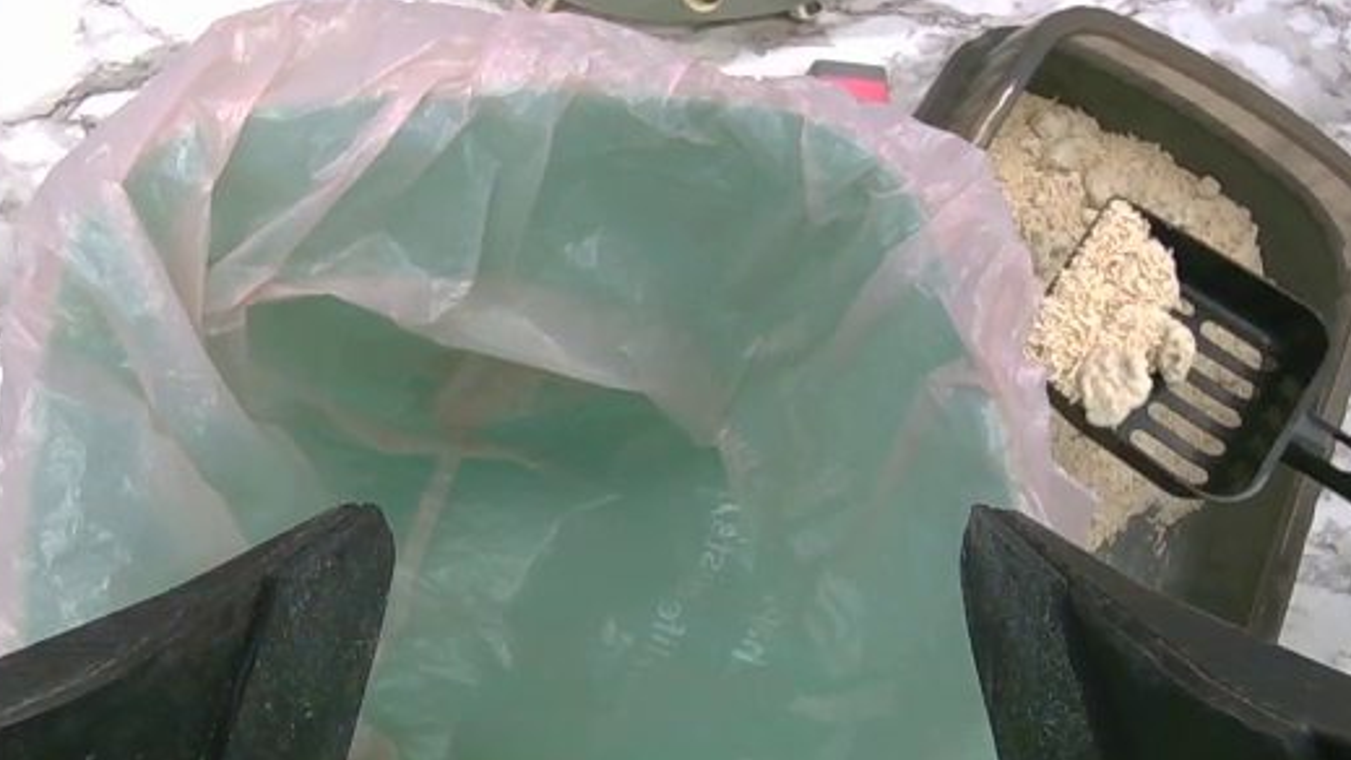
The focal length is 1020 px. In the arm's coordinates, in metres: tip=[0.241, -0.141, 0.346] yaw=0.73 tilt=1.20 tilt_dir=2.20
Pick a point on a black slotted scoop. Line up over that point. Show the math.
Black slotted scoop: pixel (1211, 433)
Spot straight below the gripper: (518, 664)
Offset right in the image: about 0.270 m
Offset up in the image: about 0.090 m
Image right, in the arm's axes = (cos(yaw), sin(yaw)) = (cos(0.73), sin(0.73)) = (0.745, 0.667)
Image up, in the arm's axes = (-sin(yaw), cos(yaw)) = (-0.667, 0.745)
Move = offset right * image right + offset up * image up = 0.270 * (0.745, 0.667) + 0.090 * (-0.667, 0.745) = (0.141, 0.247) m
New position = tip + move = (0.241, -0.141) + (0.141, 0.247) = (0.382, 0.106) m
Distance to move = sqrt(0.141^2 + 0.247^2) = 0.284 m
Lined up before the move (within 0.02 m)? 0.284 >= 0.02, so no
